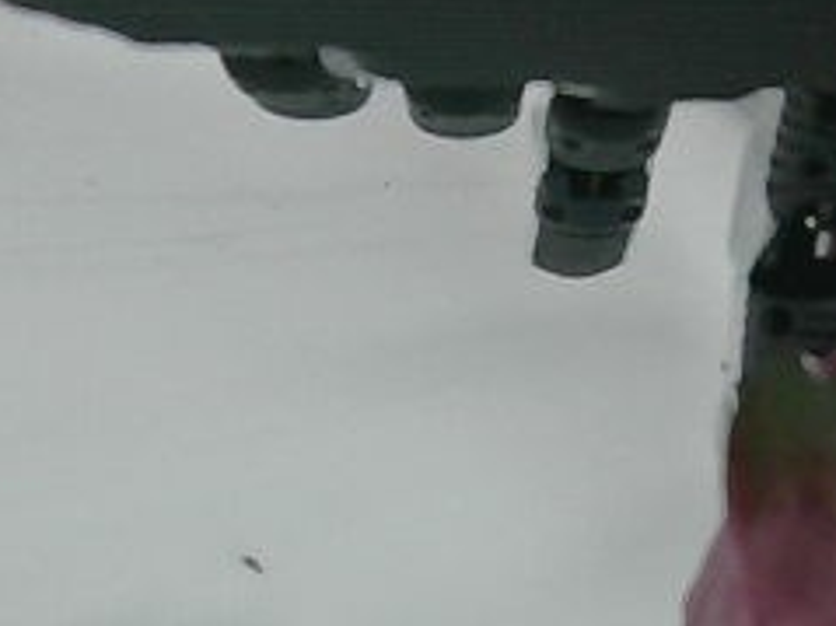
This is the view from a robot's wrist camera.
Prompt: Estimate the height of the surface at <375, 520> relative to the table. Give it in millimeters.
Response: 0 mm

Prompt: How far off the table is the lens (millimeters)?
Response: 259 mm

